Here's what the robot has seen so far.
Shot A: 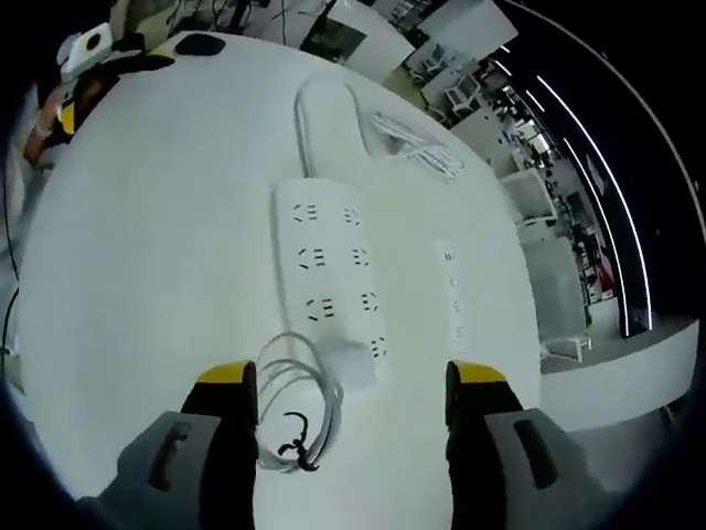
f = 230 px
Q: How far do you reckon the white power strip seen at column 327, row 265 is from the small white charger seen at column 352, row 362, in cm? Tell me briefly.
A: Roughly 9.1 cm.
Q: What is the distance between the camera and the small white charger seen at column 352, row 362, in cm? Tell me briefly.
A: It's roughly 19.6 cm from the lens.
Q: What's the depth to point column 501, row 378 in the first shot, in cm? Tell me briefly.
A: I'd say 7.4 cm.
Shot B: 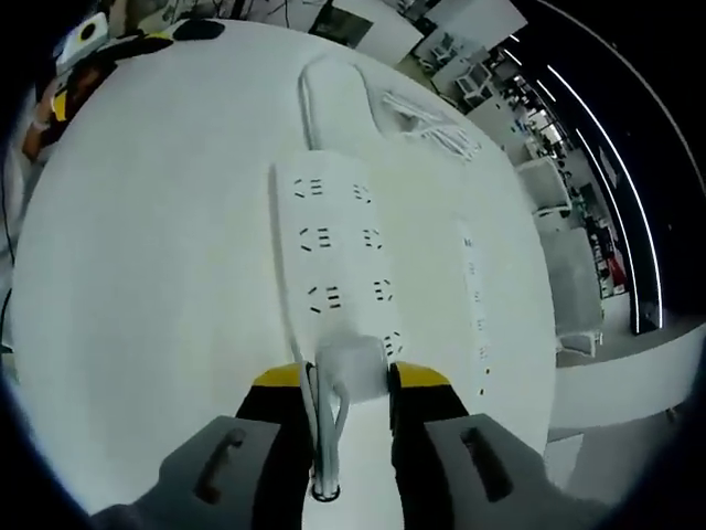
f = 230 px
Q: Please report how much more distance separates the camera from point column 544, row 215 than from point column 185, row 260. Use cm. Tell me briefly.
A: by 100.8 cm
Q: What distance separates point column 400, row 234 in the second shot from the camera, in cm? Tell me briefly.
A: Its depth is about 26.3 cm.
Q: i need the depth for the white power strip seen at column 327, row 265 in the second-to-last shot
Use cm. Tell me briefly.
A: Roughly 20.8 cm from the viewpoint.
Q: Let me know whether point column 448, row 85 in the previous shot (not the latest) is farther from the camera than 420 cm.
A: No.
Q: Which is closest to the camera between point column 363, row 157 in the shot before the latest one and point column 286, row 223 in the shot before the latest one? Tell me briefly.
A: It's point column 286, row 223 in the shot before the latest one.
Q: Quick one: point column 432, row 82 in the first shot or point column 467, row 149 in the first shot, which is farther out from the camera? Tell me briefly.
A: Point column 432, row 82 in the first shot lies farther out.
